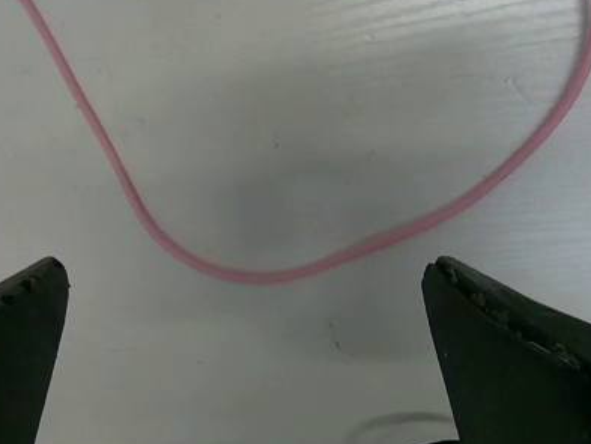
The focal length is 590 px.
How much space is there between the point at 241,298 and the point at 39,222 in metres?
0.110

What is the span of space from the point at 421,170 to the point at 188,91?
0.104m

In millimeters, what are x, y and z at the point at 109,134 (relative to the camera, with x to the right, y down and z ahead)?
(-87, -40, 267)

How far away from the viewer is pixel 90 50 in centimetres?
25.6

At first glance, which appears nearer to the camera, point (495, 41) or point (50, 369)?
point (50, 369)

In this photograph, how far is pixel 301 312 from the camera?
273 millimetres

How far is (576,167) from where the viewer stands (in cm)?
22.8

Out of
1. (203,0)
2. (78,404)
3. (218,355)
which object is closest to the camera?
(203,0)

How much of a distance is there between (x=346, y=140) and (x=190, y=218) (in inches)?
3.19

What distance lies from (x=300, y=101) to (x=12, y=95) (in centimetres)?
14.1

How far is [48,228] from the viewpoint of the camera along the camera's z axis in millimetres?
290

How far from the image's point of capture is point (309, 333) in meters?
0.275

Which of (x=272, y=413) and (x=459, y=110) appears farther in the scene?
(x=272, y=413)

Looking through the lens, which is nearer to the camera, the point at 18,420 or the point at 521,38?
the point at 18,420

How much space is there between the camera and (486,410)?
11.6 centimetres

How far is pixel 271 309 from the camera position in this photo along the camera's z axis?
276 mm

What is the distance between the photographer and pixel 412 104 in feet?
0.766

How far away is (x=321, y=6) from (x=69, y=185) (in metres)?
0.146

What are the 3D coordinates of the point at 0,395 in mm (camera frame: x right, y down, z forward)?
(-54, 32, 106)

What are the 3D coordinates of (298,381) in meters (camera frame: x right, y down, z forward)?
(0.001, 0.074, 0.284)

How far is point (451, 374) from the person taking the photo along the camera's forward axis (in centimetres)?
13.5

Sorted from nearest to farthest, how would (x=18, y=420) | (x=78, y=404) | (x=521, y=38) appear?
(x=18, y=420), (x=521, y=38), (x=78, y=404)

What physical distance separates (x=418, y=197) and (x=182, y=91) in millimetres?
110
